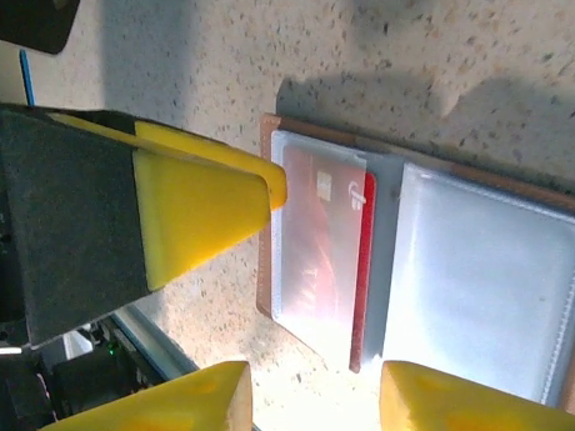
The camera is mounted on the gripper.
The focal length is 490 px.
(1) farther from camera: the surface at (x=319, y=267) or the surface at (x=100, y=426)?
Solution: surface at (x=319, y=267)
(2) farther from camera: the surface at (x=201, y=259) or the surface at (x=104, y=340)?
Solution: surface at (x=104, y=340)
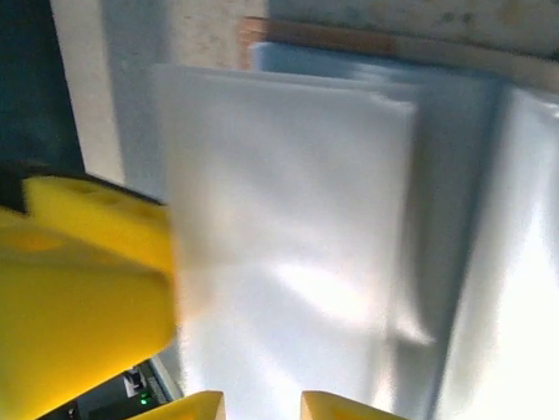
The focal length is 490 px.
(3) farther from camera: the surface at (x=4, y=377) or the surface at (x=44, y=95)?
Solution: surface at (x=44, y=95)
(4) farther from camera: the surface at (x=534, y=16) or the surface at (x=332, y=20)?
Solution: surface at (x=332, y=20)
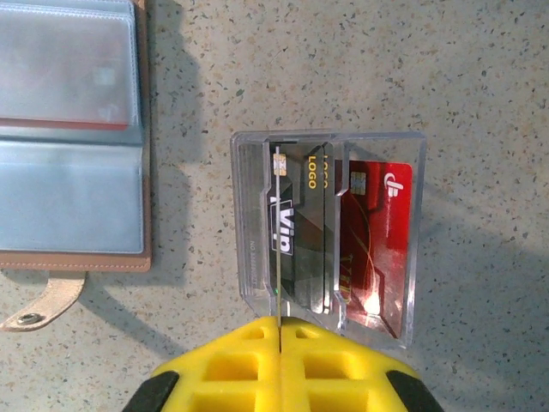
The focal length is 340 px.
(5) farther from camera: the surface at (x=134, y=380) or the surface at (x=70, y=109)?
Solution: surface at (x=134, y=380)
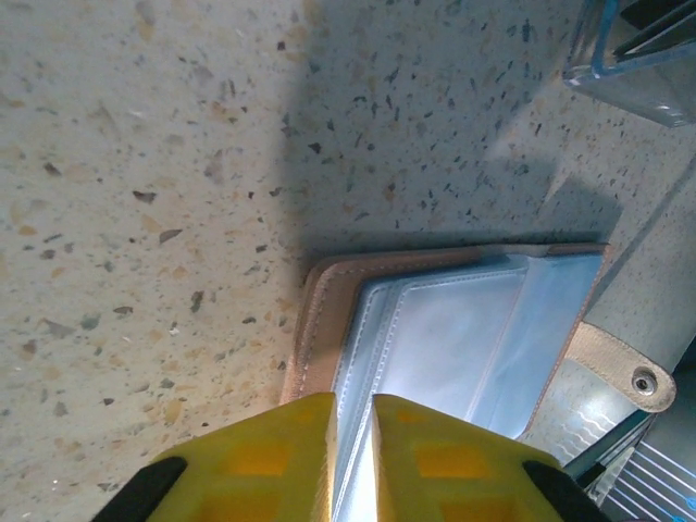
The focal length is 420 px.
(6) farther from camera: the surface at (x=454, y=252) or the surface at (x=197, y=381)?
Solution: surface at (x=454, y=252)
